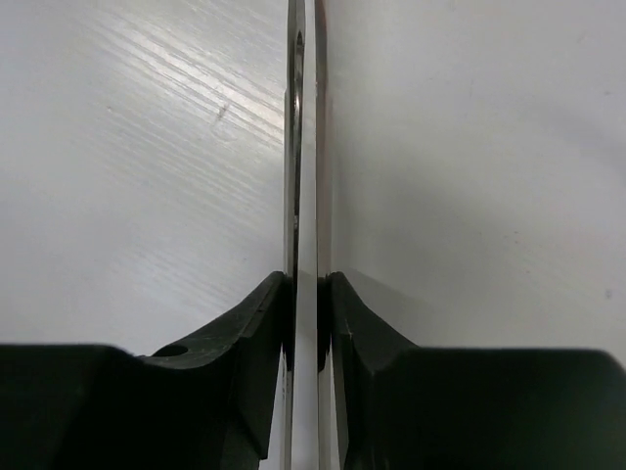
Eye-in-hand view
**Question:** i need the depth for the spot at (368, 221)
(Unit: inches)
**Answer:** 6.4 inches

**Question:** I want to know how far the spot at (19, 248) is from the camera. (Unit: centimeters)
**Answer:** 16.1 centimeters

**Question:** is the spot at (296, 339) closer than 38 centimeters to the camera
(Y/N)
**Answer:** Y

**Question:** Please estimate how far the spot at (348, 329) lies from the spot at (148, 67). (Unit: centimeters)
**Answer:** 13.0 centimeters

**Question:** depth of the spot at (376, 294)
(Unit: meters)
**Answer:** 0.168 meters

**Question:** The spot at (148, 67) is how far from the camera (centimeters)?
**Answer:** 15.0 centimeters

